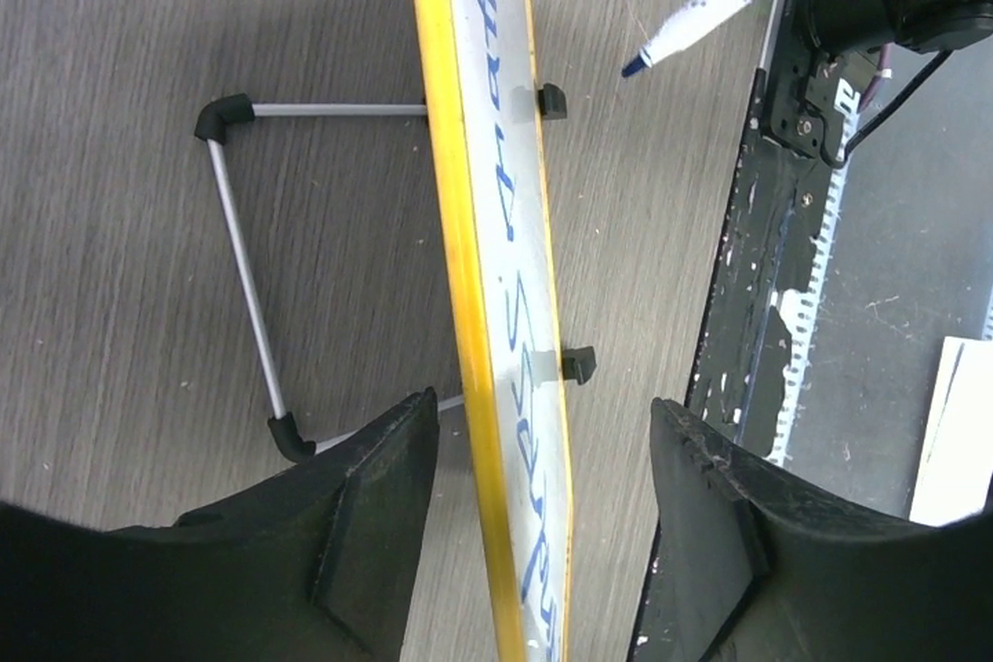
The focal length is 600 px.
Can you tell me the distance from the gripper's fingers to the marker?
A: 9.3 centimeters
B: 5.8 centimeters
A: 9.3 centimeters
